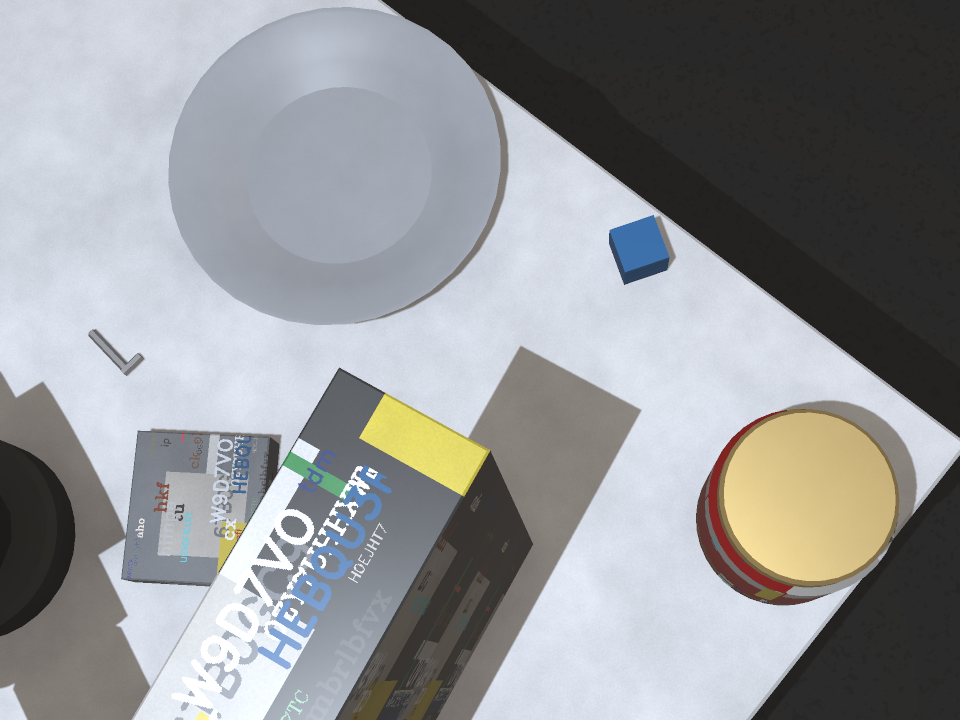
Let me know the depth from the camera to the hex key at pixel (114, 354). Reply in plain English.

The camera is separated from the hex key at pixel (114, 354) by 796 mm.

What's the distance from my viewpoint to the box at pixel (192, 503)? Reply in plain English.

Along the camera's viewing axis, the box at pixel (192, 503) is 753 mm out.

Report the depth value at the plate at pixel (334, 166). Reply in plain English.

The range from the camera to the plate at pixel (334, 166) is 811 mm.

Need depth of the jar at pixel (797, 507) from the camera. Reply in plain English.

Measured from the camera, the jar at pixel (797, 507) is 644 mm away.

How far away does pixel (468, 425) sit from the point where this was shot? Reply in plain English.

The distance between the lens and pixel (468, 425) is 776 mm.

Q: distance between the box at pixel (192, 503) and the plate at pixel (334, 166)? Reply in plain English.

The Euclidean distance from the box at pixel (192, 503) to the plate at pixel (334, 166) measures 206 mm.

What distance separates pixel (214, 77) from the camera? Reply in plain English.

From the viewpoint of this photo, pixel (214, 77) is 809 mm away.

